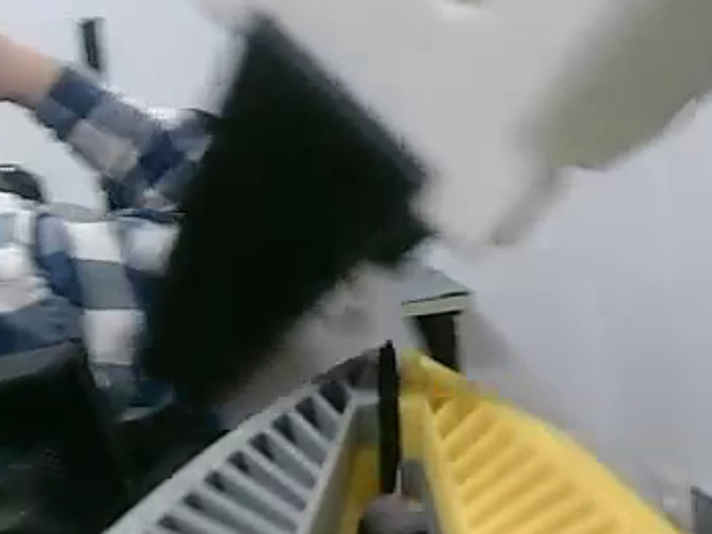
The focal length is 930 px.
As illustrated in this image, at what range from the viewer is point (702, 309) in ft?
4.390

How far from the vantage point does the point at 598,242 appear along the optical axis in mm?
1581

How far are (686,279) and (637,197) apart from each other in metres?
0.170

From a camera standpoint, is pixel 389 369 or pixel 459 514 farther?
pixel 389 369

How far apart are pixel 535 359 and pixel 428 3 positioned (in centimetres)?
176.6

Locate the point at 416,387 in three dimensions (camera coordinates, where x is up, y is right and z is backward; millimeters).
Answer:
(-15, 8, -120)

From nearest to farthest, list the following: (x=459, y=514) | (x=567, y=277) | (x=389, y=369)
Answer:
(x=459, y=514)
(x=389, y=369)
(x=567, y=277)

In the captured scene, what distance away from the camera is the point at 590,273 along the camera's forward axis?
1.614 metres

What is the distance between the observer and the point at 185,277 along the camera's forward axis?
12.9cm

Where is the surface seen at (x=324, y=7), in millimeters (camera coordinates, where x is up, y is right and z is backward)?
(28, -3, -100)

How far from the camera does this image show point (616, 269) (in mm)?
1539

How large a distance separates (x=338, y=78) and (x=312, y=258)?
0.023 metres

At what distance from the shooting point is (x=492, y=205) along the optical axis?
0.099 meters

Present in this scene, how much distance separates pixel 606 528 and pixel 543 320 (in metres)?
1.713

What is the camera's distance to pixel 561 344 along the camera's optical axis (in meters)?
1.719

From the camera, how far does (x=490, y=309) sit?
196.1 cm

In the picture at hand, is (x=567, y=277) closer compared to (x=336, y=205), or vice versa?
(x=336, y=205)

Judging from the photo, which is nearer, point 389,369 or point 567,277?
point 389,369

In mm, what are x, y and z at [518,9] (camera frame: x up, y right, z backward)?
(26, 16, -90)

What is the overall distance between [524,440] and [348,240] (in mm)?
30

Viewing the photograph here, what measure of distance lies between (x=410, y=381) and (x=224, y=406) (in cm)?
2.9

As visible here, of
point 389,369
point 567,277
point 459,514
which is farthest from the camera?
point 567,277

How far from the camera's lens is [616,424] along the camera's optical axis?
158.2 cm
